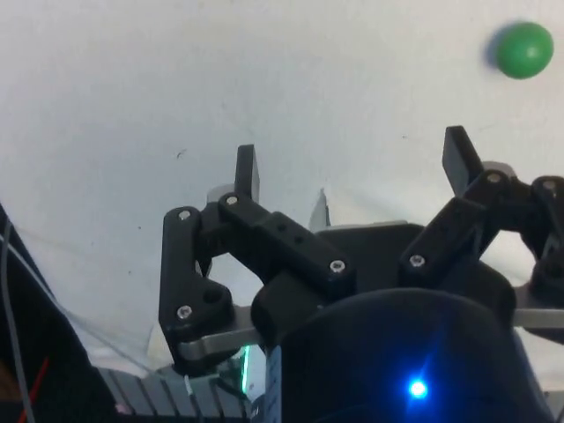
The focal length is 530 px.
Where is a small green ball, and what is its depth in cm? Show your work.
Position in the image: (525, 48)
Edges: (524, 23), (524, 77)
Size in the image = 77 - 23 = 54 px
Physical size ~ 4.3 cm
Depth = focal length * physical size / size in the image = 530 * 4.3 / 54 = 42.2 cm
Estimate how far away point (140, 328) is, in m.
0.795
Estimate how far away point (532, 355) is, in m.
0.751
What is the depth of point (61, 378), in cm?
109.5
